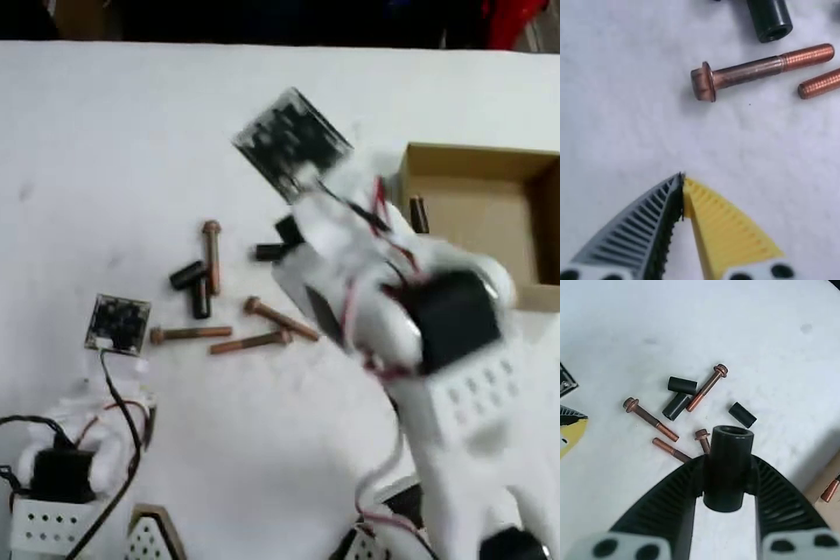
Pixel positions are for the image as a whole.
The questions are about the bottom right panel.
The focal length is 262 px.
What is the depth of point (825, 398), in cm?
35.8
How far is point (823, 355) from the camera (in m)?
0.37
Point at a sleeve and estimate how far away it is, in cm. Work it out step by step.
Pixel: (730, 455)
Endpoints: (704, 468), (757, 470)
Size in the image = √((757 − 704)² + (470 − 468)²) = 53 px
True size ≈ 2.4 cm
Depth = focal length × true size / size in the image = 262 × 2.4 / 53 = 11.9 cm
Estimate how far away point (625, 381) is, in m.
0.32
